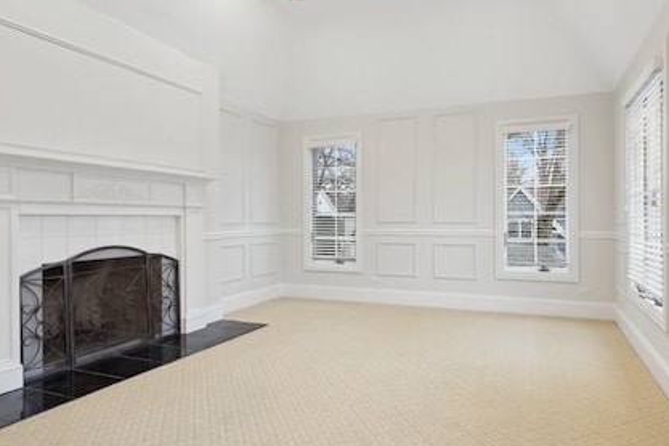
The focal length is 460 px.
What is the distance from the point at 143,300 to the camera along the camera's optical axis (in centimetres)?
450

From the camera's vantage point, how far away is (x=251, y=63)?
18.1 ft

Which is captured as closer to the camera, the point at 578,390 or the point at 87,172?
the point at 578,390

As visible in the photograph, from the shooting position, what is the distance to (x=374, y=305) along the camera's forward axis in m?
6.03

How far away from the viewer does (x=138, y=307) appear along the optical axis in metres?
4.46

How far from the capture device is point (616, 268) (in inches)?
185

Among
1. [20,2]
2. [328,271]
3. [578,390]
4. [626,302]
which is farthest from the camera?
[328,271]

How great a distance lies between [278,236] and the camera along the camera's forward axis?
268 inches

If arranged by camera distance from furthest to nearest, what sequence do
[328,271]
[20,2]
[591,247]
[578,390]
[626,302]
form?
[328,271], [591,247], [626,302], [20,2], [578,390]

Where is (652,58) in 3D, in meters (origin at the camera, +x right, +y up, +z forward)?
(2.28, 1.18, 3.00)

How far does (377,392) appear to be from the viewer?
3006mm

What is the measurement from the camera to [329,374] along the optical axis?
11.2ft

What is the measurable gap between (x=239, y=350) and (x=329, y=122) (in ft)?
11.6

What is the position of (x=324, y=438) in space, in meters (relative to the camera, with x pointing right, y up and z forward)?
(-0.04, -1.13, 2.40)

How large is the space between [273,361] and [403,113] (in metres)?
3.66

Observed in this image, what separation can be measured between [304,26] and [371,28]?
84 cm

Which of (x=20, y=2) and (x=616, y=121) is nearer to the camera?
(x=20, y=2)

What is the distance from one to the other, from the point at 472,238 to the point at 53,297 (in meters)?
4.26

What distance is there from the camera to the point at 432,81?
5.47 meters

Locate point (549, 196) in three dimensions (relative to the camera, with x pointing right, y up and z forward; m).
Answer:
(2.59, 0.32, 5.16)

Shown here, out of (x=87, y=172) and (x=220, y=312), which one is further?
(x=220, y=312)

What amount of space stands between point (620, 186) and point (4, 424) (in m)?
5.35

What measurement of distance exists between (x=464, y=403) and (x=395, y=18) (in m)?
4.11
